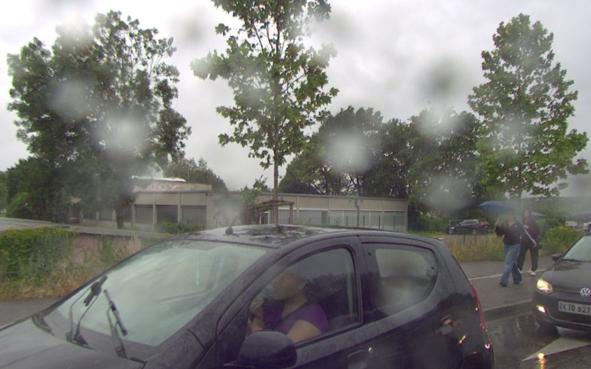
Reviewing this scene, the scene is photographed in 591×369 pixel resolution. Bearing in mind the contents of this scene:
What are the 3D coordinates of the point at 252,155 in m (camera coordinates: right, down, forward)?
(-1.13, -0.70, 13.60)

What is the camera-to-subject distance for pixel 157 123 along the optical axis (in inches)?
1389

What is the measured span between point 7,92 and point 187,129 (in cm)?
1153

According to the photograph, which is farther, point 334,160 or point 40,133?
point 334,160

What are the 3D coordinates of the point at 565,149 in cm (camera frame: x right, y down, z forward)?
(958, -119, 1976)

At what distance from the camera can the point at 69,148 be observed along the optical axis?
105 ft

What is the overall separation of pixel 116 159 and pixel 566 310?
31.3 meters

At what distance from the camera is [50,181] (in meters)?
32.5

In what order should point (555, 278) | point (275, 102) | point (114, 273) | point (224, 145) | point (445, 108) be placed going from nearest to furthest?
point (114, 273) < point (555, 278) < point (275, 102) < point (224, 145) < point (445, 108)

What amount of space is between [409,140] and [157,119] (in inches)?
1886

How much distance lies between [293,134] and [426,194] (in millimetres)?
52628

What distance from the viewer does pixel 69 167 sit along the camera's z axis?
32.4 meters

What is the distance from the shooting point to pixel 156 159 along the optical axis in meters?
37.4

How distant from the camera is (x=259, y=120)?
39.7 feet

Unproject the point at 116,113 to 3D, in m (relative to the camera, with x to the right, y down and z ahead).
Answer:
(-11.36, -4.29, 33.26)

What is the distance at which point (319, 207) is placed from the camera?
56.1 m

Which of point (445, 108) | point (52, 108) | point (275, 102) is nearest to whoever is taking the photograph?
point (275, 102)

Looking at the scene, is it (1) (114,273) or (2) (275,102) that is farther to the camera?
(2) (275,102)

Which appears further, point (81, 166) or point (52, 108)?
point (81, 166)

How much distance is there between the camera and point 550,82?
20.8 m

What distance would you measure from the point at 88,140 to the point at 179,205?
1818cm

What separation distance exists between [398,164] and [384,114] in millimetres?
10822

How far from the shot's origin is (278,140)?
1302cm
